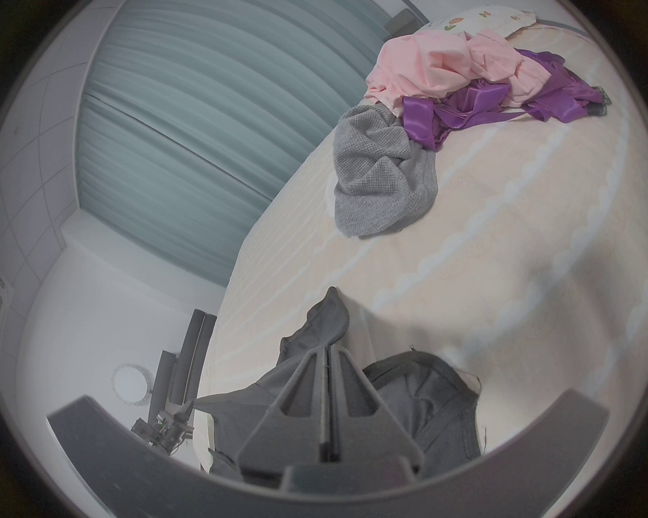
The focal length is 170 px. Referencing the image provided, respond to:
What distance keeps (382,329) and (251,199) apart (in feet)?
5.294

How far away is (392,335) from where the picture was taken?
14.4 centimetres

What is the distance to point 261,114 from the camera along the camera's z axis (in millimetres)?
982

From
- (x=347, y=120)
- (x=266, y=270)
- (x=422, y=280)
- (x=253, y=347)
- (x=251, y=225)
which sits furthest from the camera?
(x=251, y=225)

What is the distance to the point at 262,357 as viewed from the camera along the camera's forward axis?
1.001ft

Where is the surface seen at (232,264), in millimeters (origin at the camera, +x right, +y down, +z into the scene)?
(-1177, 71, 2111)

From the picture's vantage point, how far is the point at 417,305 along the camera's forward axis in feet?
0.460

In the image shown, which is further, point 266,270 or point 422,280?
point 266,270

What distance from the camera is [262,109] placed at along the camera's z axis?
0.959 meters

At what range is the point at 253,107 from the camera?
3.076ft

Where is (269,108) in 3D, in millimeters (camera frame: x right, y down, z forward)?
(-378, -1055, 956)

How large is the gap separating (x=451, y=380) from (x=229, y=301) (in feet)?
3.030

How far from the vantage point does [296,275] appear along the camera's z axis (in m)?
0.344

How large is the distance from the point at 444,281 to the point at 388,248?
0.256ft

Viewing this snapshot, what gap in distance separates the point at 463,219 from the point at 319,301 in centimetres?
19.3

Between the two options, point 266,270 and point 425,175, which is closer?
point 425,175

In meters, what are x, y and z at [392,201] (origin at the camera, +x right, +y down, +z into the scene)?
(0.075, -0.062, 0.178)

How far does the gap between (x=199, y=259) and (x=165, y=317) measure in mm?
887

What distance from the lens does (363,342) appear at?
6.45 inches

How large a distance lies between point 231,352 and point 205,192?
153.0 centimetres

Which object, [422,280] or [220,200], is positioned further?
[220,200]

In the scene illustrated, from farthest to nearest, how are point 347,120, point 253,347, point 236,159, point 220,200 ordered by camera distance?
point 220,200 > point 236,159 > point 253,347 > point 347,120

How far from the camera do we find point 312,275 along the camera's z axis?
11.69 inches
